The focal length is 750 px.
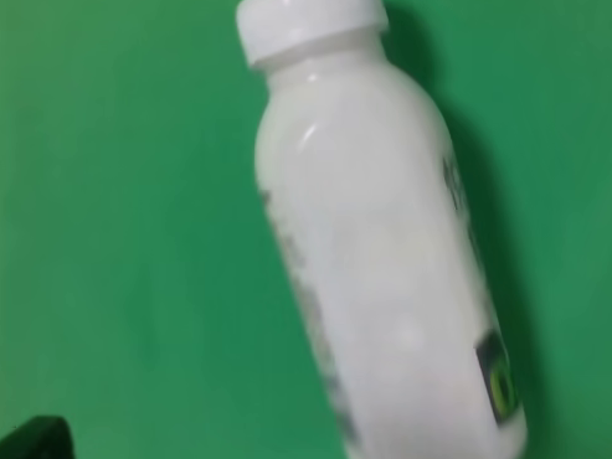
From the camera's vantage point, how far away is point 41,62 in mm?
242

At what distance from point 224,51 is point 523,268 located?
0.385 feet

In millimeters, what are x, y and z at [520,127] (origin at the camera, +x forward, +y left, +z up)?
(233, -67, 32)

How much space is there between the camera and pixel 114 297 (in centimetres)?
25.2

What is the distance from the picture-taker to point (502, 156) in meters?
0.235

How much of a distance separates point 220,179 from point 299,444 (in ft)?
0.309

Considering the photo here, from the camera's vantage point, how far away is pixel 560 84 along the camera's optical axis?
0.757 feet

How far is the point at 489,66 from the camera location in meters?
0.232

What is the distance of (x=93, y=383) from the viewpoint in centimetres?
25.7

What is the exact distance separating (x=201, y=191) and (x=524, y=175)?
103 mm

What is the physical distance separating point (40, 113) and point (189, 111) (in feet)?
0.157

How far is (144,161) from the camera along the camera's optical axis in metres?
0.244

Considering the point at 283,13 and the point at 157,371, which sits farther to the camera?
the point at 157,371

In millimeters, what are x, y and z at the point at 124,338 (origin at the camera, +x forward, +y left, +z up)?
(254, 61, -37)

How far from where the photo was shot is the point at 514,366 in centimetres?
24.4

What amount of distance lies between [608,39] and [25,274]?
200 mm

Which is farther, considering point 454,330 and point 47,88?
point 47,88

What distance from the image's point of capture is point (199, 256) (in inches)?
9.74

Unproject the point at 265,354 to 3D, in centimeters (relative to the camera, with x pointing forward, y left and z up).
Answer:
(25.1, 1.4, -4.2)

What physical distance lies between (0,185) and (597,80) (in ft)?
0.630
